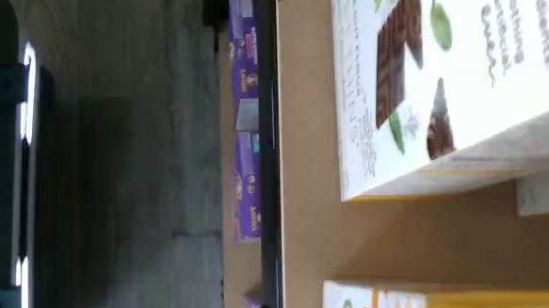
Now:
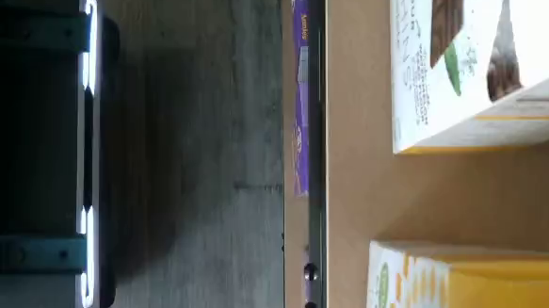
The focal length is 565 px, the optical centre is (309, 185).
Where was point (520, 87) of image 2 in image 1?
[454, 149]
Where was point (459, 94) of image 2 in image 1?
[402, 153]
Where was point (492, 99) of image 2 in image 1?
[432, 158]
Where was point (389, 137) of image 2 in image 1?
[337, 187]
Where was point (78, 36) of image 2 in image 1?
[16, 87]
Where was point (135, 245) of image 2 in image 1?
[66, 297]
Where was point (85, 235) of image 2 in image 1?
[19, 286]
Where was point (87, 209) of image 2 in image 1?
[21, 260]
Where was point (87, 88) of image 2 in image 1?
[24, 137]
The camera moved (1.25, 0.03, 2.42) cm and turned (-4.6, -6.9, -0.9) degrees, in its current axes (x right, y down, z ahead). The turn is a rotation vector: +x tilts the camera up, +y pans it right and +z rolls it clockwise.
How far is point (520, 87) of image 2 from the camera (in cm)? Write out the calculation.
Match in image 1: (454, 149)
Lens distortion: small
With the camera's turn undone = (454, 149) rotated by (4.6, 6.9, 0.9) degrees = (532, 104)
Parallax in y = 104 - 87 = 17 px
Pixels from centre = 104 - 185 = -81 px
Depth = (focal length * move down - pixels from centre * move ahead) / parallax = (565 * 0.03 - (-81) * 2.42) / 17 = (16.95 - (-196.02)) / 17 = 212.97 / 17 = 12.5 cm
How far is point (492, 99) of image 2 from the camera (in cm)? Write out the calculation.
Match in image 1: (432, 158)
Lens distortion: small
With the camera's turn undone = (432, 158) rotated by (4.6, 6.9, 0.9) degrees = (508, 113)
Parallax in x = 508 - 492 = 16 px
Pixels from centre = 508 - 309 = 199 px
Depth = (focal length * move right - pixels from centre * move ahead) / parallax = (565 * 1.25 - 199 * 2.42) / 16 = (706.25 - 481.58) / 16 = 224.67 / 16 = 14.0 cm
